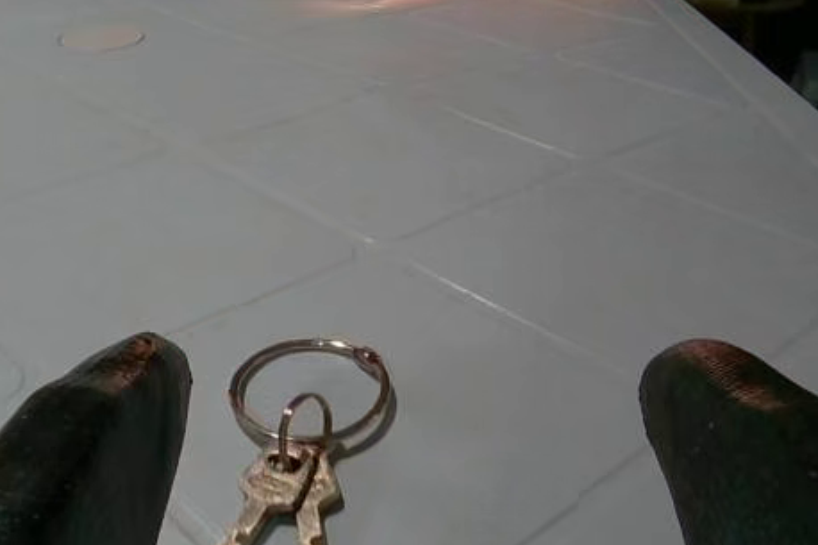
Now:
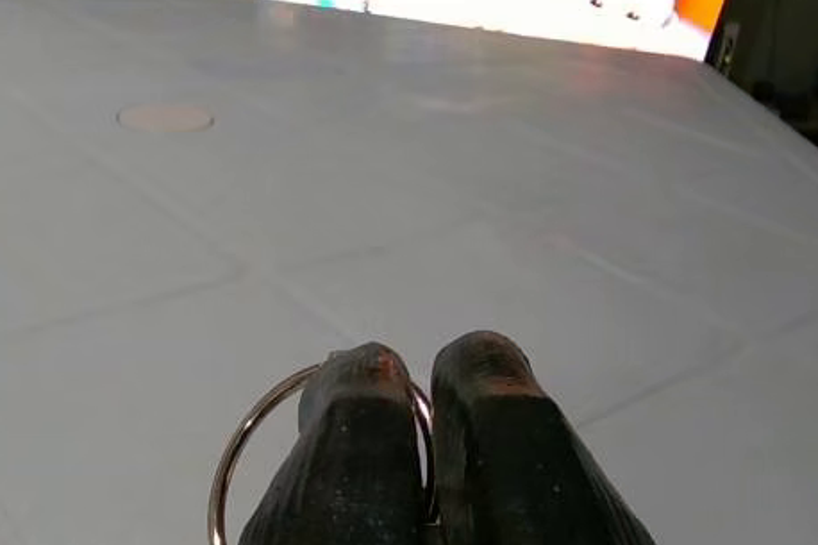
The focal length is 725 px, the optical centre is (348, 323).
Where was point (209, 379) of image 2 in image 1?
[137, 222]
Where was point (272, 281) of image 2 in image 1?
[190, 154]
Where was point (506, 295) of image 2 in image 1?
[384, 148]
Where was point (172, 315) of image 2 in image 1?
[108, 183]
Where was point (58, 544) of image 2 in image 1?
[25, 326]
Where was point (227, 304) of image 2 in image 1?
[153, 173]
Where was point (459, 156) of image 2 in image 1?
[364, 47]
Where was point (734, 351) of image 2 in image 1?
[566, 172]
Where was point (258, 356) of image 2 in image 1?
[176, 204]
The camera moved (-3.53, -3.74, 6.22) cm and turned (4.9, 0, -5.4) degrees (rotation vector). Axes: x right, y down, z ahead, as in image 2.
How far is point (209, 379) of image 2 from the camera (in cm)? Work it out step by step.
In image 1: (137, 222)
Lens distortion: small
Corrected for the turn = (137, 222) rotated by (-4.9, 0, 5.4) degrees = (146, 265)
Parallax in y = 265 - 379 = -114 px
Pixels from centre = 265 - 323 = -58 px
Depth = (focal length * move down - pixels from centre * move ahead) / parallax = (725 * (-3.74) - (-58) * 6.22) / (-114) = (-2711.5 - (-360.76)) / (-114) = -2350.74 / (-114) = 20.6 cm
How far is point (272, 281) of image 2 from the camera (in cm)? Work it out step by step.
In image 1: (190, 154)
Lens distortion: small
Corrected for the turn = (190, 154) rotated by (-4.9, 0, 5.4) degrees = (206, 204)
Parallax in y = 204 - 281 = -77 px
Pixels from centre = 204 - 323 = -119 px
Depth = (focal length * move down - pixels from centre * move ahead) / parallax = (725 * (-3.74) - (-119) * 6.22) / (-77) = (-2711.5 - (-740.18)) / (-77) = -1971.32 / (-77) = 25.6 cm
